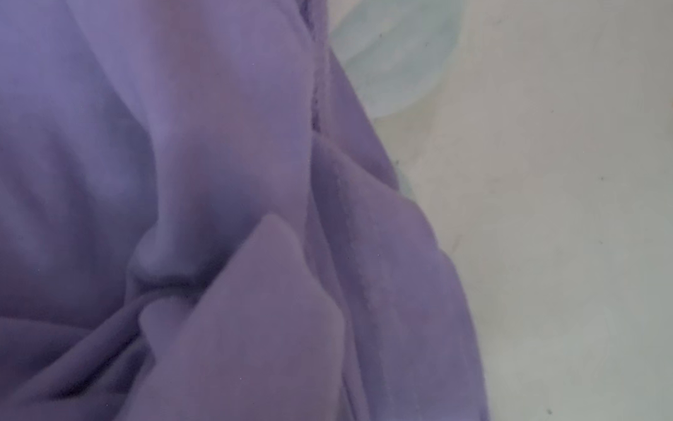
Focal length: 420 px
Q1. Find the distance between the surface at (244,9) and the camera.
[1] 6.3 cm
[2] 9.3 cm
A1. 2

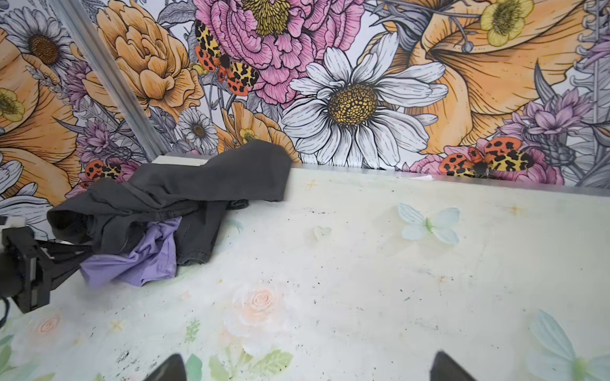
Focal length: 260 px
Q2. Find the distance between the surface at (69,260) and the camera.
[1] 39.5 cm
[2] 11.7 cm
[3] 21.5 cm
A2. 1

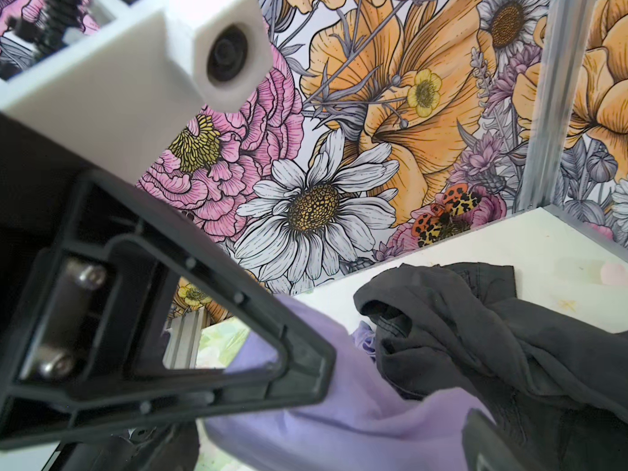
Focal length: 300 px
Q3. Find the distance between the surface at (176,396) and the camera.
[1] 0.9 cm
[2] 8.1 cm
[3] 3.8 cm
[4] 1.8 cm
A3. 2

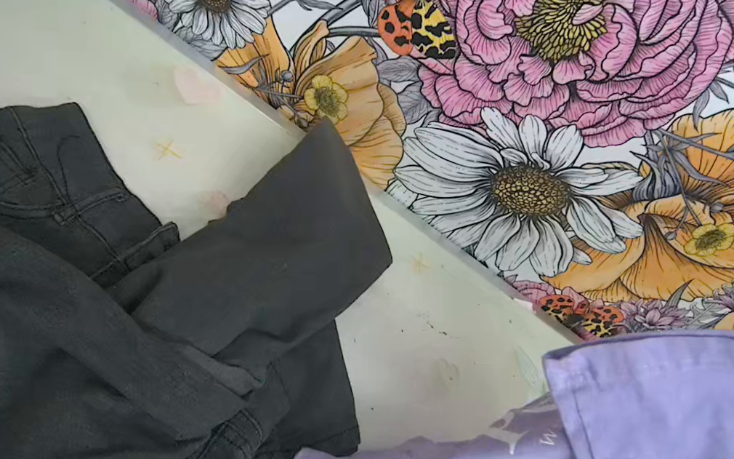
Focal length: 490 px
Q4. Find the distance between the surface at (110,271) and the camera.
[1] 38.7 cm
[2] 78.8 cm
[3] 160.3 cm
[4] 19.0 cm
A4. 1

